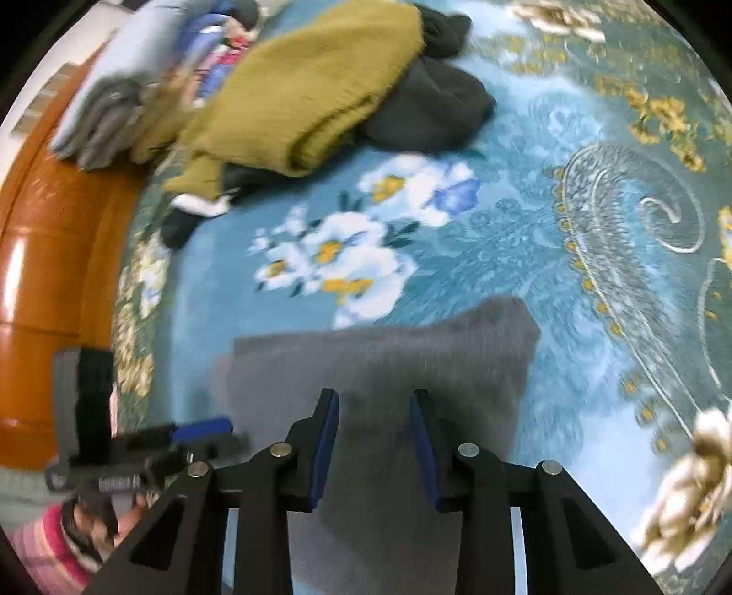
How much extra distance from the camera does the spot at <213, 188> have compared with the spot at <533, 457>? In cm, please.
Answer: It's 17.5 centimeters deeper.
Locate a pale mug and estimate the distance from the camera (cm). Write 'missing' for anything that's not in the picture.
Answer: missing
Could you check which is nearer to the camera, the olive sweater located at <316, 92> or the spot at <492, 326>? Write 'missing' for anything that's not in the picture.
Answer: Should be the spot at <492, 326>.
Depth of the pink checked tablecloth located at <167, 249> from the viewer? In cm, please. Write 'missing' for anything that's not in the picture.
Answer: missing
